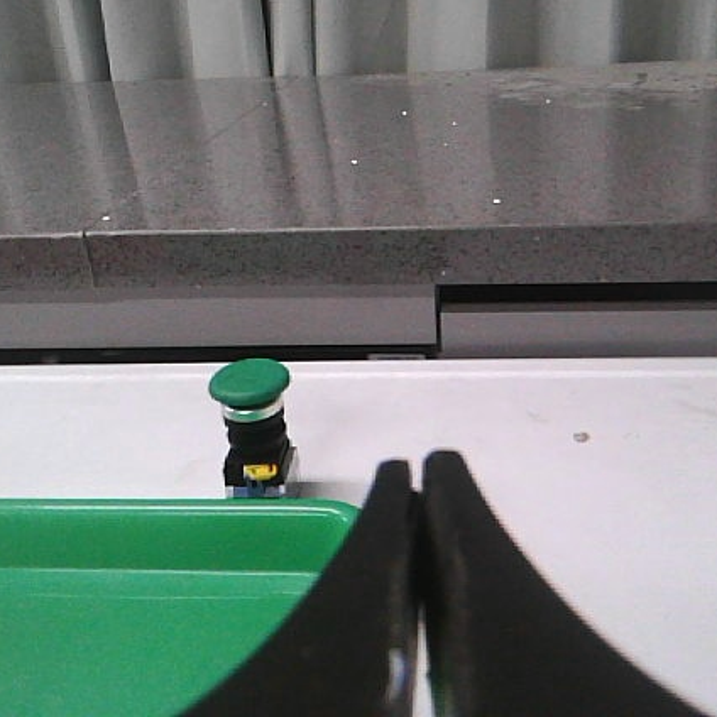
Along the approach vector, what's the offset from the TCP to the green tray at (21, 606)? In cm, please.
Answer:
The green tray at (21, 606): 20 cm.
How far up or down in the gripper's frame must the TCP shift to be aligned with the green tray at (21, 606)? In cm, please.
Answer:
The up/down move of the end effector in its own frame that lines it up with the green tray at (21, 606) is 19 cm down.
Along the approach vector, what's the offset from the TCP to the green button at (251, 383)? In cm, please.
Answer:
The green button at (251, 383): 26 cm.
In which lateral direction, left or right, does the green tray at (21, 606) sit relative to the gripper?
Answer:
That's left.
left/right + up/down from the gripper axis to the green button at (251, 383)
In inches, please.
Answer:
To line the gripper up with the green button at (251, 383) in its own frame, it should move 3 in to the left and 4 in down.
